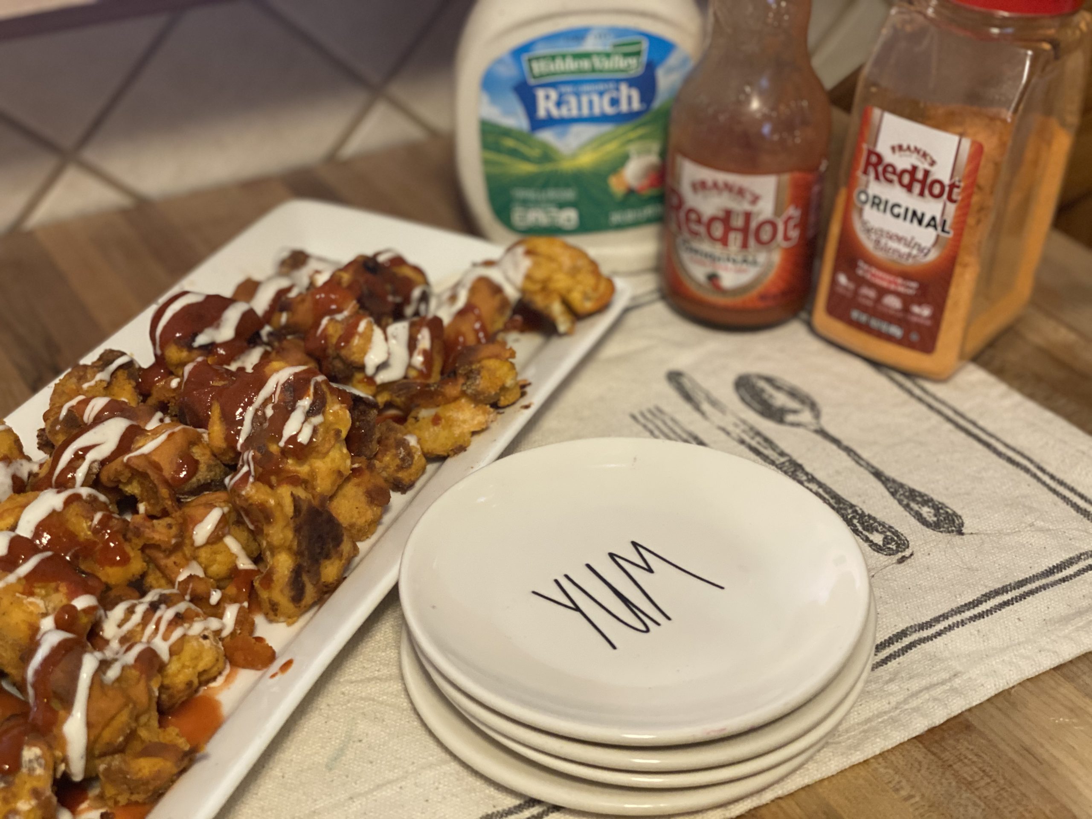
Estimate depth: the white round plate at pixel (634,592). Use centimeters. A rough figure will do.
53 centimeters.
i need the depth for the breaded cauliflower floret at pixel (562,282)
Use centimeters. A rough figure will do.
67 centimeters.
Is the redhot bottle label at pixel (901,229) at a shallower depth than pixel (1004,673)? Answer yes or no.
No.
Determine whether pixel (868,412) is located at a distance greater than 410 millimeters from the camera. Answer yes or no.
Yes.
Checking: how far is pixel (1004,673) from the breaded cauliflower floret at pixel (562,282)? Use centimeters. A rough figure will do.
24 centimeters.
